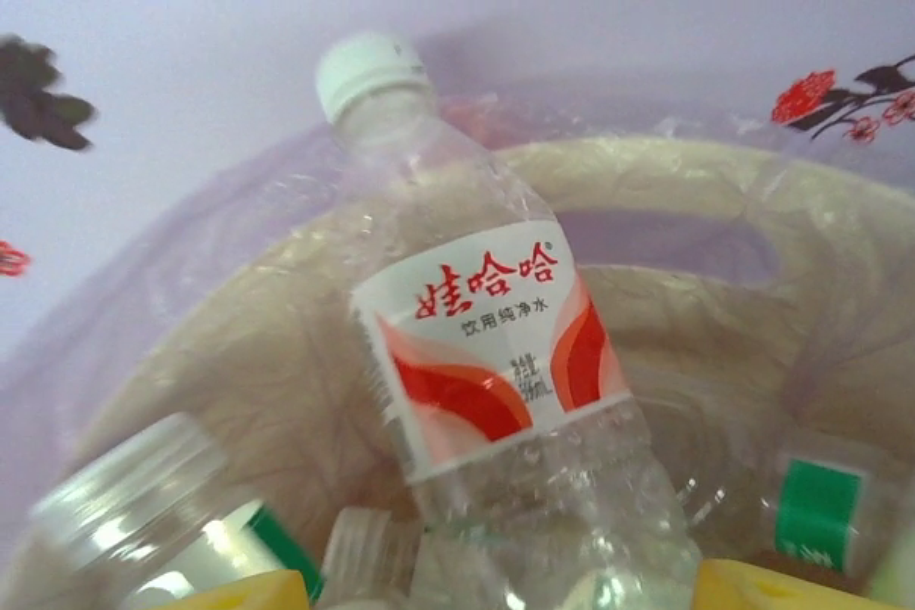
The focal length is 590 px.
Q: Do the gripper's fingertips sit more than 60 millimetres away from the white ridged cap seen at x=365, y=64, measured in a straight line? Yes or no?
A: yes
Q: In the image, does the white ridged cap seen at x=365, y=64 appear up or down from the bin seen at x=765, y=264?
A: up
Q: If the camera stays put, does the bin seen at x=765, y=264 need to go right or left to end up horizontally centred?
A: left
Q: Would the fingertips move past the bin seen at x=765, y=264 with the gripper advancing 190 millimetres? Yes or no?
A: yes
